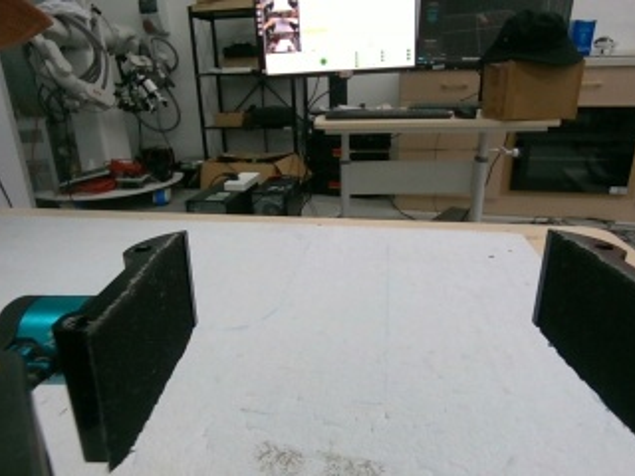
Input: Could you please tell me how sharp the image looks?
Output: The image is somewhat soft and grainy, with the background details a little blurry.
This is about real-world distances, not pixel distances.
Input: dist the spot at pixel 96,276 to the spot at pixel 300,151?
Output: 9.5 ft
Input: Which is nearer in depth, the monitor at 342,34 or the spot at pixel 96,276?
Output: the spot at pixel 96,276
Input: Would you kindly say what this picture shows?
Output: It shows a mostly bare white tabletop seen between two black gripper fingers, with a cluttered lab-like room behind it.
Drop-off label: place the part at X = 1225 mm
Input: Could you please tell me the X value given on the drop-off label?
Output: 1225 mm
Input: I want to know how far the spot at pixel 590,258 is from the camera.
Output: 0.3 ft
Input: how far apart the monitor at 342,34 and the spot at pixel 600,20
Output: 5.6 ft
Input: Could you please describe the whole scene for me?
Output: Two dark gripper fingers frame a white work surface with some scuffs and specks on it. Behind it is a room with a robotic arm on the left, black shelving, and a desk with screens above it. A cardboard box with a black hat on top sits toward the right.
